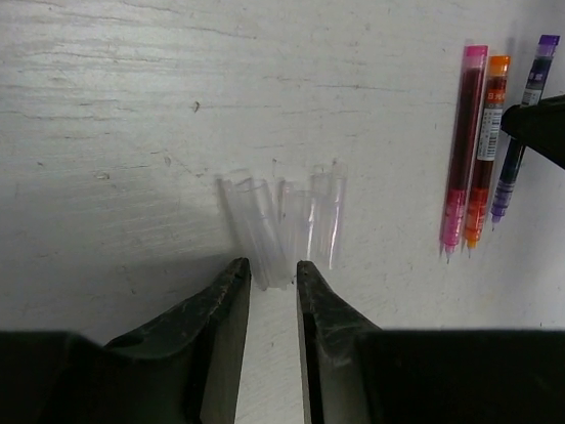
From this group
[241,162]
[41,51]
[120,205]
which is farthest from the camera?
[241,162]

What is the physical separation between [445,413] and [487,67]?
242mm

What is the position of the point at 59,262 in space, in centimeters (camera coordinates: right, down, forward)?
(-6.2, 1.4, 11.1)

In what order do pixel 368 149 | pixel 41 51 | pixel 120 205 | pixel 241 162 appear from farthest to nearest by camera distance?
pixel 368 149 → pixel 241 162 → pixel 120 205 → pixel 41 51

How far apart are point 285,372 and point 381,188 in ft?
0.319

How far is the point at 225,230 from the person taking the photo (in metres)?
0.143

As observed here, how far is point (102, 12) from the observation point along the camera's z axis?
0.103m

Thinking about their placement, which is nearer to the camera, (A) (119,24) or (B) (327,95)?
(A) (119,24)

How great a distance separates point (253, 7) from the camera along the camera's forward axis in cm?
12.9

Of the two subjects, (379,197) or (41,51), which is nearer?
(41,51)

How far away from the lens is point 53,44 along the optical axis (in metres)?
0.098

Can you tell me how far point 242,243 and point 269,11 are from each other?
0.079m

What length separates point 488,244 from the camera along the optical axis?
28.8 cm

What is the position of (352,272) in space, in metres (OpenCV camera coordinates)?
(0.034, 0.030, 0.195)

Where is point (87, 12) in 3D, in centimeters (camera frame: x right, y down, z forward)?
(-4.9, -5.0, 10.1)

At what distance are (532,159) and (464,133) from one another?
12.0 cm

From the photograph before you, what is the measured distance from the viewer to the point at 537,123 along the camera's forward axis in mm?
230

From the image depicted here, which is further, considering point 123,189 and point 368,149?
point 368,149

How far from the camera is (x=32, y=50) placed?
0.315 ft

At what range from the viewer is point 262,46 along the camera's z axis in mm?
134

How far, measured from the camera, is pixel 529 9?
0.785 feet

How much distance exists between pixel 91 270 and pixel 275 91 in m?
0.084
